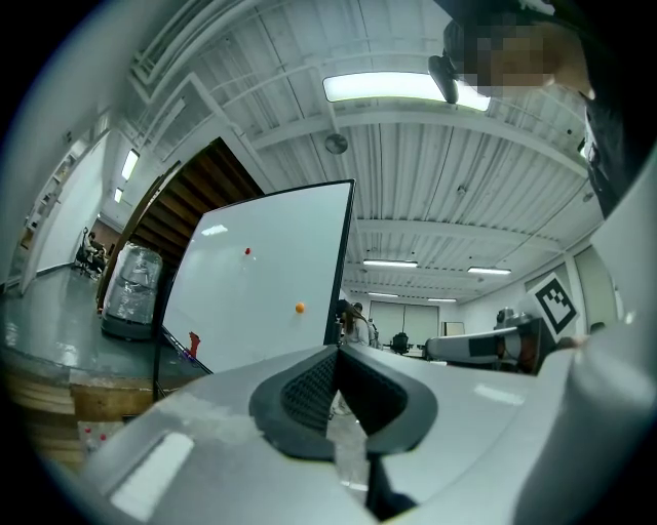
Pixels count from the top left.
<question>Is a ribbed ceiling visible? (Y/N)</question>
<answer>Y.</answer>
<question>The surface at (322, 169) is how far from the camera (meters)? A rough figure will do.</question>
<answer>About 1.8m.</answer>
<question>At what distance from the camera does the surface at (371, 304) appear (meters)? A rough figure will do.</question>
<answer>About 5.1m.</answer>
